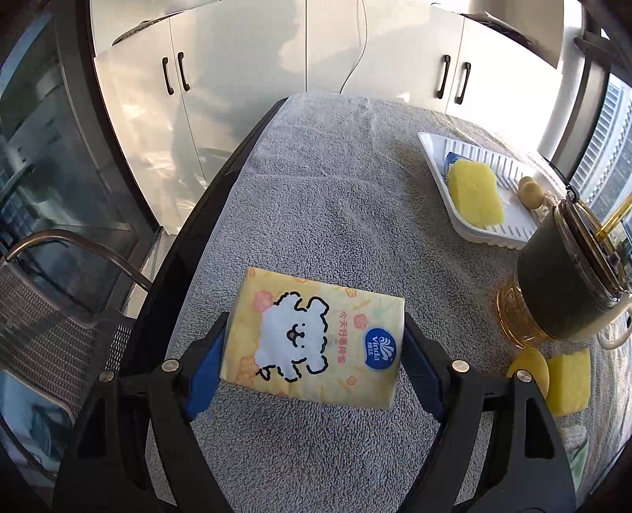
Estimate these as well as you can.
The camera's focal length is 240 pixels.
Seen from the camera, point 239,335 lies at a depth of 9 centimeters.
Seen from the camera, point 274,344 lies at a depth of 9 centimeters.
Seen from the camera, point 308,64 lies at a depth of 47 centimeters.
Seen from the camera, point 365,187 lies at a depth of 24 centimeters.
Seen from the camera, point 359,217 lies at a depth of 22 centimeters.
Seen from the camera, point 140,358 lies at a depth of 14 centimeters.
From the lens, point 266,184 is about 24 centimeters away.
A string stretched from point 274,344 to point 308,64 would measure 63 centimeters.
